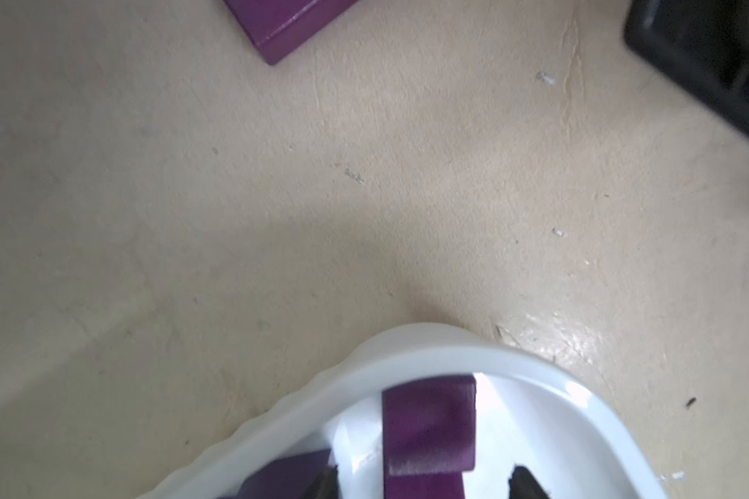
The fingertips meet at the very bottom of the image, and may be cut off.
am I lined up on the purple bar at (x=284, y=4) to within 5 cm nope
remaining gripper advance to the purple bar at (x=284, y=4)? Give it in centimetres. Something like 6.4 cm.
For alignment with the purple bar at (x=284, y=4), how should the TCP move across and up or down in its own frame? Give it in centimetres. You'd move 4.1 cm to the left and 10.8 cm up.
